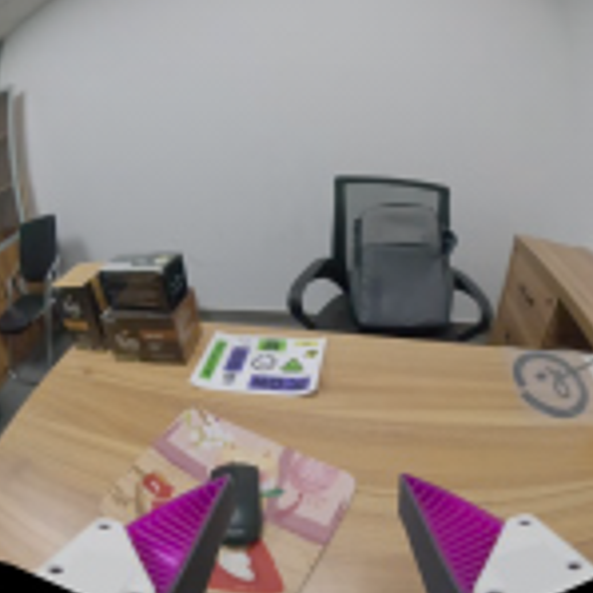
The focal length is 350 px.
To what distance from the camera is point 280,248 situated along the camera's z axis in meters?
1.786

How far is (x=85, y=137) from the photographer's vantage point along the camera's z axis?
157.5cm

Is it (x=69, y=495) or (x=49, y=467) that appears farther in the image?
(x=49, y=467)

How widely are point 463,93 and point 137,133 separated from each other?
1.597 meters

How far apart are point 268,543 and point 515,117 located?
5.867 feet

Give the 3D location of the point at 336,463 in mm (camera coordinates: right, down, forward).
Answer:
(46, 198, 381)

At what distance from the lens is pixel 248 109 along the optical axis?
4.779 feet

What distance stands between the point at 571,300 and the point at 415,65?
1.174 m

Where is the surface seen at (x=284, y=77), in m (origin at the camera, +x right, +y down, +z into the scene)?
(-0.071, -1.010, 1.354)

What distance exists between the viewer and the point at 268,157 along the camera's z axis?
1565 millimetres

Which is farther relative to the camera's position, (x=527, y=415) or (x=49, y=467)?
(x=527, y=415)

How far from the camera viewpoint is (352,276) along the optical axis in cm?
113.0

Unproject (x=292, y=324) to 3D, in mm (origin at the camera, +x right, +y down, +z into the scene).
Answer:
(-23, 154, 1953)

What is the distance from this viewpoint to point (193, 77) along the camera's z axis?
1390mm

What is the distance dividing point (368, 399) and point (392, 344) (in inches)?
5.64

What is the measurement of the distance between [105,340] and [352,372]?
454 millimetres

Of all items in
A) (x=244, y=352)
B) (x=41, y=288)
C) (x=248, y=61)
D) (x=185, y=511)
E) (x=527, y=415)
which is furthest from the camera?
(x=41, y=288)

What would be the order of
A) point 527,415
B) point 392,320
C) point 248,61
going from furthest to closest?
point 248,61 → point 392,320 → point 527,415

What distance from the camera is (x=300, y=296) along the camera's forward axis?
1.060 m

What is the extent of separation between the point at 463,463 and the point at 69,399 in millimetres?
611

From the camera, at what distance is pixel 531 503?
0.291 meters

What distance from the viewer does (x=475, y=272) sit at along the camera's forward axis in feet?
5.382

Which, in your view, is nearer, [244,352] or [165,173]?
[244,352]
